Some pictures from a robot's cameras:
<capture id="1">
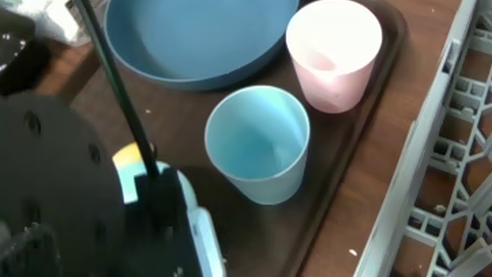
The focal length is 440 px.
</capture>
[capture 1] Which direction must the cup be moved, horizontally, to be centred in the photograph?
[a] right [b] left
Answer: [b]
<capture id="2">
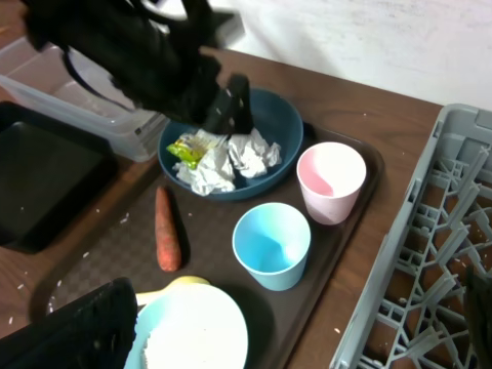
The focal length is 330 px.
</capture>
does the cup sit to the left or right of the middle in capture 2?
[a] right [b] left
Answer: [a]
